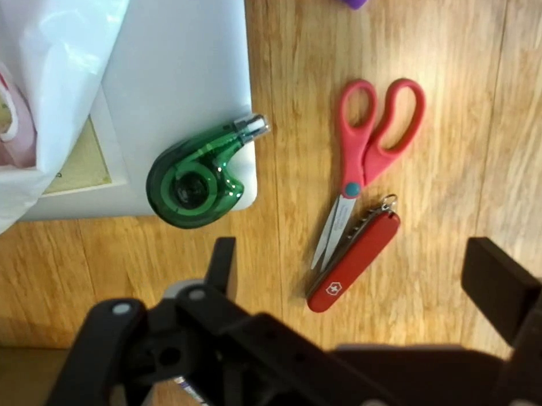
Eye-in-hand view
Estimate depth: point (387,266).
A) 15.6 cm B) 30.0 cm
-> B
Which one is farther, camera-wise: point (334,339) or point (460,373)?
A) point (334,339) B) point (460,373)
-> A
I'd like the distance from the camera to point (131,152).
A) 25.3 cm B) 42.2 cm C) 15.2 cm D) 9.1 cm
-> A
Quick check: how far is point (334,339) from point (494,75)?
A) 21.2 cm B) 32.4 cm
-> A
